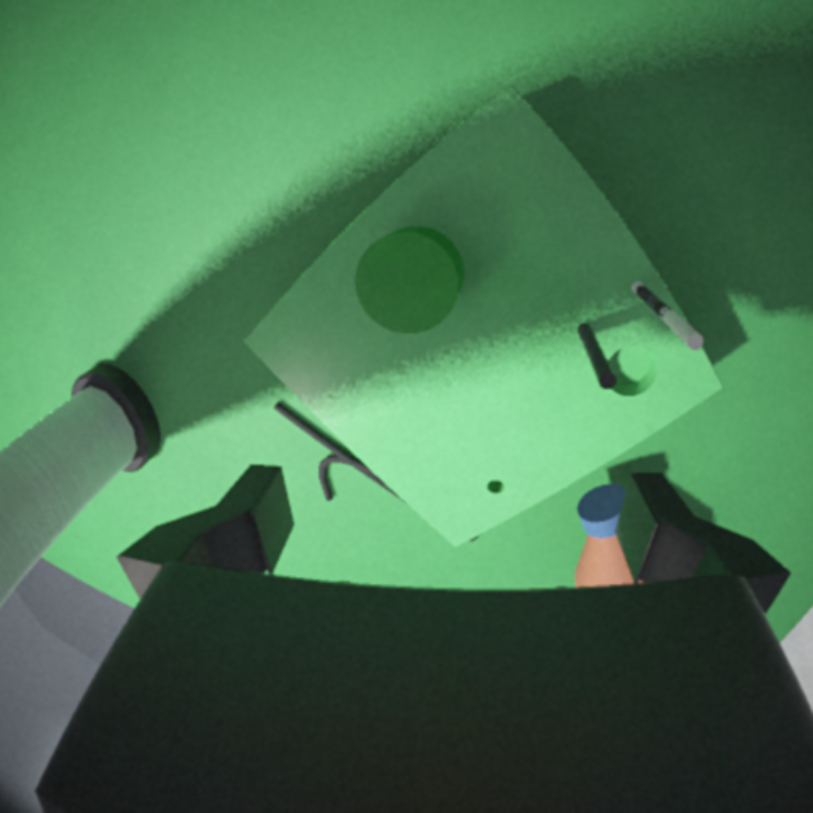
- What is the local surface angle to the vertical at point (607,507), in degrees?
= 0
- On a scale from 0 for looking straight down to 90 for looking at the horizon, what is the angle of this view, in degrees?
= 31
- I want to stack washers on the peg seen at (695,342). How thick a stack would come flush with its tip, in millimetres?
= 66
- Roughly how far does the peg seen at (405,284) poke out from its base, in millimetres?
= 22
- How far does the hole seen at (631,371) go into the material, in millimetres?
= 12
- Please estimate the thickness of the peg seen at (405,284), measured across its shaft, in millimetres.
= 39
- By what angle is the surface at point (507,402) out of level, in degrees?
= 0
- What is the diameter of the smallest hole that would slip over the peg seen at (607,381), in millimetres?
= 6
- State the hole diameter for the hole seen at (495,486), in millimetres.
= 9
